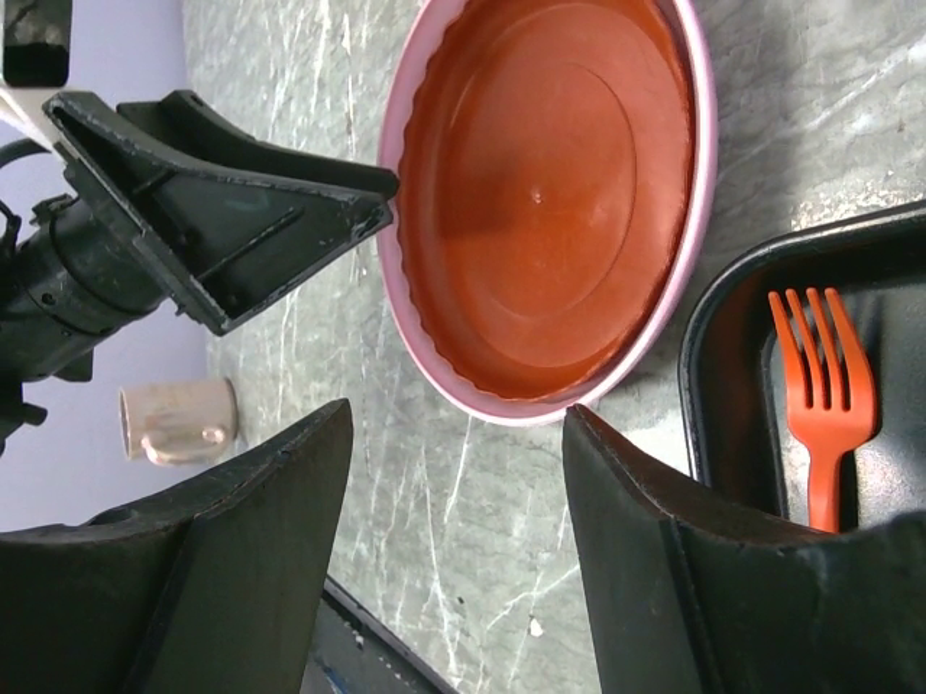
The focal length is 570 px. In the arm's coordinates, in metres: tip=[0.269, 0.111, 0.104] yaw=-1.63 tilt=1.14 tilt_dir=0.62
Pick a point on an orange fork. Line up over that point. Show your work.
Orange fork: pixel (818, 391)
Spot straight below the gripper: (621, 389)
Gap right in the image: about 0.051 m
Gap up in the image: about 0.005 m
Image right, in the arm's axes = (cos(yaw), sin(yaw)) = (cos(-1.63), sin(-1.63)) = (-0.059, -0.998)
Image up, in the arm's axes = (-sin(yaw), cos(yaw)) = (0.998, -0.059)
Move = gap right * image right + gap up * image up = 0.051 * (-0.059, -0.998) + 0.005 * (0.998, -0.059) = (0.002, -0.051) m
Target = tip + move = (0.269, 0.111) + (0.002, -0.051) = (0.271, 0.060) m
Length of the move = sqrt(0.002^2 + (-0.051)^2) = 0.051 m
Already lined up (within 0.02 m)? 0.051 >= 0.02, so no
